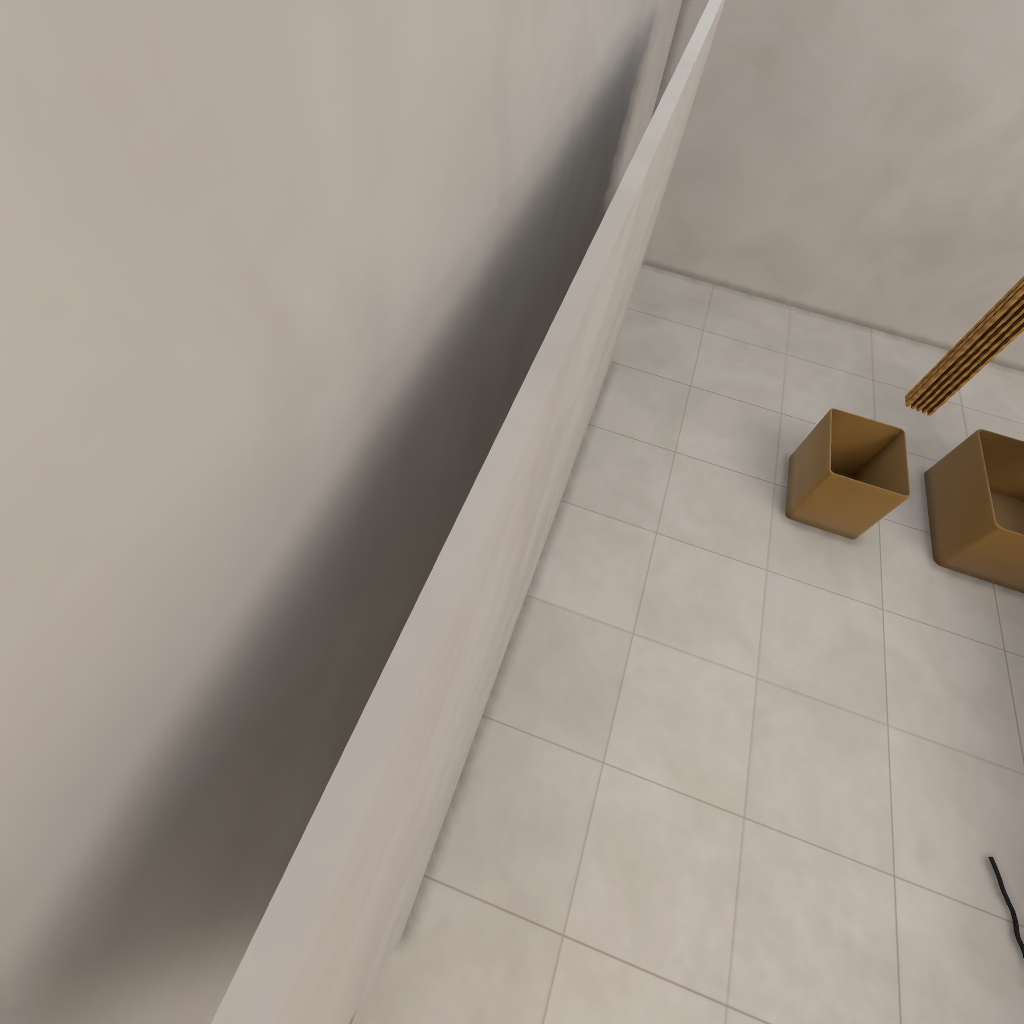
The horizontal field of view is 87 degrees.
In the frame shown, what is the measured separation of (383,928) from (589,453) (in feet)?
6.089

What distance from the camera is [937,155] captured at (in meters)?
2.328

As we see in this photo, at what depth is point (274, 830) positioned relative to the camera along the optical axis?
77.6 centimetres

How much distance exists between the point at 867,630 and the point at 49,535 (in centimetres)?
236.5

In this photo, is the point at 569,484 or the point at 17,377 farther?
the point at 569,484

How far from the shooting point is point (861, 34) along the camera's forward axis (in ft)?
6.948

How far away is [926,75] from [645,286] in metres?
1.353

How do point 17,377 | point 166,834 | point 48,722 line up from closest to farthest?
point 17,377
point 48,722
point 166,834

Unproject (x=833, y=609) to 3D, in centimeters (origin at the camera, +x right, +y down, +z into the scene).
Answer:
(122.3, 37.1, 202.9)

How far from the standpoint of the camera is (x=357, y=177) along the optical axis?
44.4 cm

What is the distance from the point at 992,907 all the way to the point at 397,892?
1834 mm

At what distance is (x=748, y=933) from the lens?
4.823ft

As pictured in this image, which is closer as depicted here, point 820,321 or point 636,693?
point 636,693

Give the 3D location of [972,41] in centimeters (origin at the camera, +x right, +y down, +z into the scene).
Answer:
(175.8, -179.6, 203.6)

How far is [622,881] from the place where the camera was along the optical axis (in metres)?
1.509

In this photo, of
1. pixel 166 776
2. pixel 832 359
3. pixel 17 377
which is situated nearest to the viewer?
pixel 17 377

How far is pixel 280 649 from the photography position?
1.963ft

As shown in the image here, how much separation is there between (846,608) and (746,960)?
1.217 m

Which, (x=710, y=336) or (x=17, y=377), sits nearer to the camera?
(x=17, y=377)

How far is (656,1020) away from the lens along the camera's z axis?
1357 mm

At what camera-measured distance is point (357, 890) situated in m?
0.423

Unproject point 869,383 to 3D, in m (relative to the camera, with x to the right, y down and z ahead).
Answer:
(1.841, -0.662, 2.745)

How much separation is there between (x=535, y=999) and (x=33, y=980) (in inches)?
54.58
